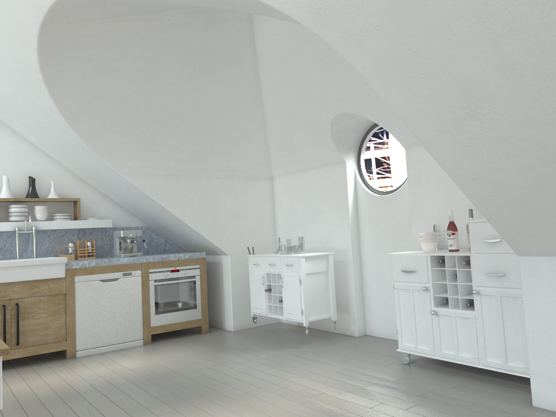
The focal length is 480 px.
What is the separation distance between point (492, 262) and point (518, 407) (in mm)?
927

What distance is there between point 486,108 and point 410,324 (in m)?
2.31

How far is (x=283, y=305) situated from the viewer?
5.06 m

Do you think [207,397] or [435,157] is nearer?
[435,157]

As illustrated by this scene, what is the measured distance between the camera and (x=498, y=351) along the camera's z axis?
3.33 metres

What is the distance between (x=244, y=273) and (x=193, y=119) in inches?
79.9

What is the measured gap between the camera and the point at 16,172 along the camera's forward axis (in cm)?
556

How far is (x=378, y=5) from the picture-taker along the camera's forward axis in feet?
6.40

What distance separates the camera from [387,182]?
136 ft

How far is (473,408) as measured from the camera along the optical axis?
9.67 ft

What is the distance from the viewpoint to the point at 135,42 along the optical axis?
13.0 feet

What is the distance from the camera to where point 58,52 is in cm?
374

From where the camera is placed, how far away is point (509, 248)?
326 cm

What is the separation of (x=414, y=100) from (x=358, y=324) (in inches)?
133

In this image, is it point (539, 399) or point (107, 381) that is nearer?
point (539, 399)

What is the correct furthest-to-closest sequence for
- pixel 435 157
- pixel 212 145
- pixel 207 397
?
1. pixel 212 145
2. pixel 207 397
3. pixel 435 157

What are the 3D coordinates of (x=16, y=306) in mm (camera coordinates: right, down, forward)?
(-2508, 1076, 4607)

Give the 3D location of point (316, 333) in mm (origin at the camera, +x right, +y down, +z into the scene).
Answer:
(430, 1563, 5410)

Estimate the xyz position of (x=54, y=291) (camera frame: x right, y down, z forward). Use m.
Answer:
(-2.23, 0.97, 4.81)

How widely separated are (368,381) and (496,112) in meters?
2.30

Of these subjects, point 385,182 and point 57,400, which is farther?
point 385,182

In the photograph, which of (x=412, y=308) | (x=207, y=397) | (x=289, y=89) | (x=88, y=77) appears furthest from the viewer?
(x=289, y=89)

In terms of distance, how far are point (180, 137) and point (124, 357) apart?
2.33 meters
